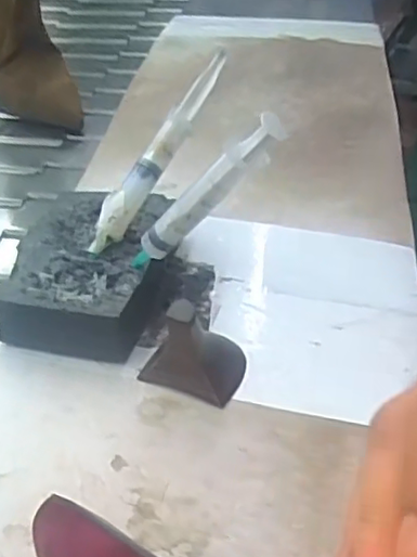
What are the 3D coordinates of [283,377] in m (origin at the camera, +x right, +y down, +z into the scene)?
(0.040, 0.054, 0.368)

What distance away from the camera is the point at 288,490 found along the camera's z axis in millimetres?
306

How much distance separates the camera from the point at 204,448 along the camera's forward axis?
324 mm

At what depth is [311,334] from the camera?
0.40 meters

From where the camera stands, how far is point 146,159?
40.6 cm

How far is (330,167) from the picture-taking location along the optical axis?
0.57 meters

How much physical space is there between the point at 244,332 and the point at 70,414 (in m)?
0.11

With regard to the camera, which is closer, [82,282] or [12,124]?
[82,282]

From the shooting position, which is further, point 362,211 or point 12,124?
point 12,124

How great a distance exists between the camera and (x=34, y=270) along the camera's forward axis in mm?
383

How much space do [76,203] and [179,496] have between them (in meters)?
0.22

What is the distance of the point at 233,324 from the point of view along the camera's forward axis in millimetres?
401

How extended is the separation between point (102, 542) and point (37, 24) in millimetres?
661

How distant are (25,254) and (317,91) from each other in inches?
15.91

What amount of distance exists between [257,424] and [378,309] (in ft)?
0.41

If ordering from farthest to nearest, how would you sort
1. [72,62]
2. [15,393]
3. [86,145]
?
[72,62] → [86,145] → [15,393]

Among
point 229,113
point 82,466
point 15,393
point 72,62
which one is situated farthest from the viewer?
point 72,62

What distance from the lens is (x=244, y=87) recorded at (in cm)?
68.7

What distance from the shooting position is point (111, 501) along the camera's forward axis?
0.30 metres

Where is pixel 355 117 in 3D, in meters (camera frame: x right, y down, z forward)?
(0.130, -0.142, 0.645)

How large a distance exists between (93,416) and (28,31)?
54.0 centimetres

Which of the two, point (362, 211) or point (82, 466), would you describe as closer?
point (82, 466)

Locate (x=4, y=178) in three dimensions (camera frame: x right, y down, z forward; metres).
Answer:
(-0.202, -0.099, 0.671)
